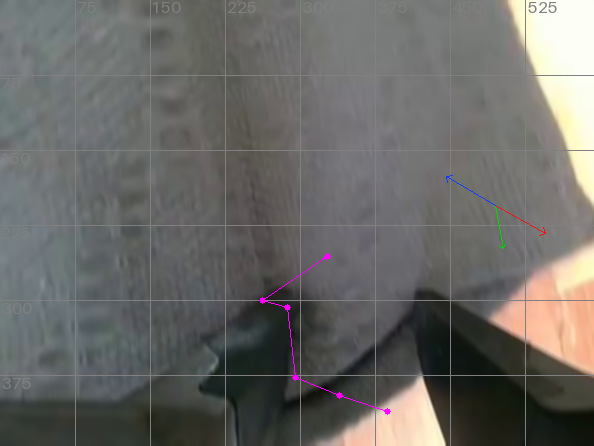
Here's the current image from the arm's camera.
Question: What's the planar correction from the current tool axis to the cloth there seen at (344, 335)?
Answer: left 0.3 cm and down 0.1 cm

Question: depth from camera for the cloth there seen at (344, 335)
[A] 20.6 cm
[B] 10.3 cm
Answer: B

